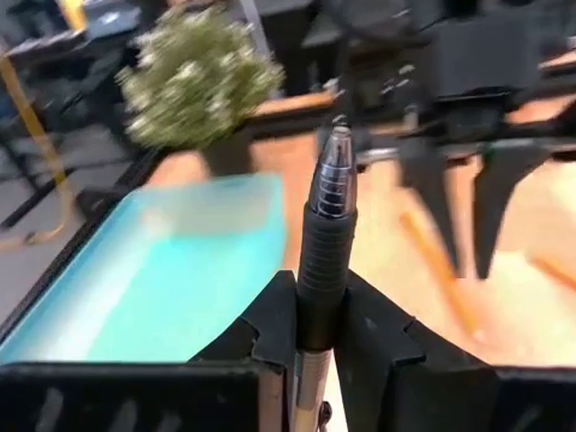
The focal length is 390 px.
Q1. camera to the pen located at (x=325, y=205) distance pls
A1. 0.08 metres

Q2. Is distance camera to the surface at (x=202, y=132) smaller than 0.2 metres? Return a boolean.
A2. false

